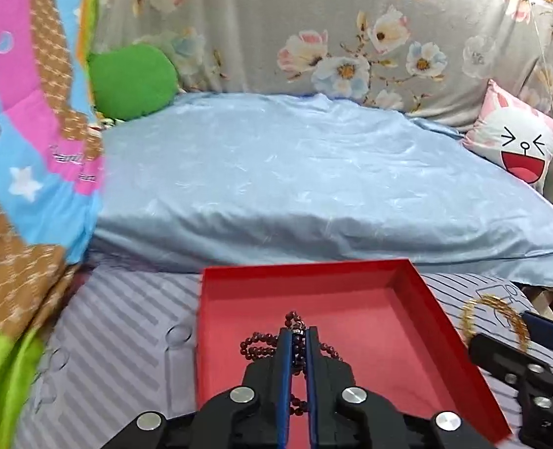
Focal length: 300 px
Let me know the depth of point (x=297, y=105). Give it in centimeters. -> approximately 99.8 cm
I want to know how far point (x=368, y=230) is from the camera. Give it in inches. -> approximately 17.5 in
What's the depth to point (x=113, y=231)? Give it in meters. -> approximately 0.410 m
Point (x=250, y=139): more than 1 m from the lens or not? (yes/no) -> no
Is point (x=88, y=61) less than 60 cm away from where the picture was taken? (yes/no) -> no
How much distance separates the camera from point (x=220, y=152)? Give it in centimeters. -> approximately 60.9 cm
